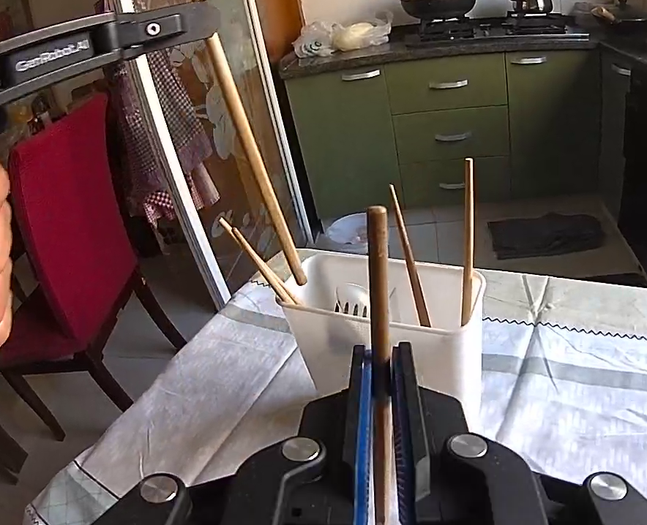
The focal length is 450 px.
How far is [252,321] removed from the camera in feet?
1.877

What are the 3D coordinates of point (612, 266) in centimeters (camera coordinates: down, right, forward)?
(2.0, 108.0, 144.5)

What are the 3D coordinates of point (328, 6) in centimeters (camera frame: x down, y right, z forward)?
(-125.5, -0.1, 197.1)

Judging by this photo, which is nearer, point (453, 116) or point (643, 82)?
point (643, 82)

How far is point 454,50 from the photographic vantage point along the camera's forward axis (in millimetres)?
1508

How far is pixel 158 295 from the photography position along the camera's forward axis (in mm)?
2025

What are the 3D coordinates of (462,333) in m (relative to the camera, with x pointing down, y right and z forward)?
(0.044, 0.084, 0.264)

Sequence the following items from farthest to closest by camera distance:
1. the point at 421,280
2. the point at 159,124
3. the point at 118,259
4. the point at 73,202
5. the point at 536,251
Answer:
1. the point at 536,251
2. the point at 118,259
3. the point at 73,202
4. the point at 159,124
5. the point at 421,280

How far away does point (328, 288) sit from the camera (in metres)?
0.370

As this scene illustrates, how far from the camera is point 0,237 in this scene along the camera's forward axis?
0.148 meters

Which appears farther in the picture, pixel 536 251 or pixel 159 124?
pixel 536 251

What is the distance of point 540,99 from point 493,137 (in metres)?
0.257

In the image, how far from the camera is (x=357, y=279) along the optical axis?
35.4 centimetres

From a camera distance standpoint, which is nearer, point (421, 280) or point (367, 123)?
point (421, 280)

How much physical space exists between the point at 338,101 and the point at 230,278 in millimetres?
883

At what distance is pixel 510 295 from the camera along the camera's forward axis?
0.497m

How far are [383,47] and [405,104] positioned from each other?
273 millimetres

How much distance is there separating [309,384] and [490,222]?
64.30 inches

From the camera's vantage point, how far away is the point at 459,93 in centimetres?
160.7

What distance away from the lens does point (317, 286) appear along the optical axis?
36.5 centimetres

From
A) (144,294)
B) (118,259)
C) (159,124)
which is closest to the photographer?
(159,124)

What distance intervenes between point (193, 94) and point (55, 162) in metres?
0.405

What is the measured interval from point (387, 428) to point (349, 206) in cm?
193.0
